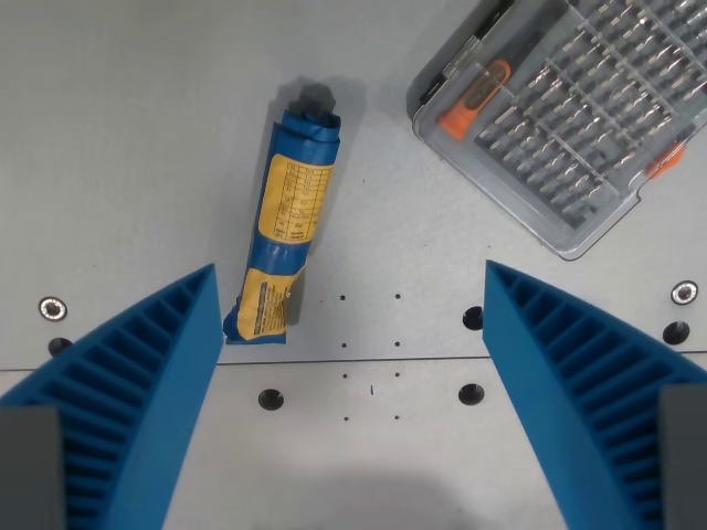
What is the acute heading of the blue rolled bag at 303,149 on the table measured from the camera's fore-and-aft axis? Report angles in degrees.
17 deg
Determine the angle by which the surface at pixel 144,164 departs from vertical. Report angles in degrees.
90 deg
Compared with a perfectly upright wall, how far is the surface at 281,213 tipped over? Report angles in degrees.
77 deg
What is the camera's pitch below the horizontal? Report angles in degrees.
64 deg
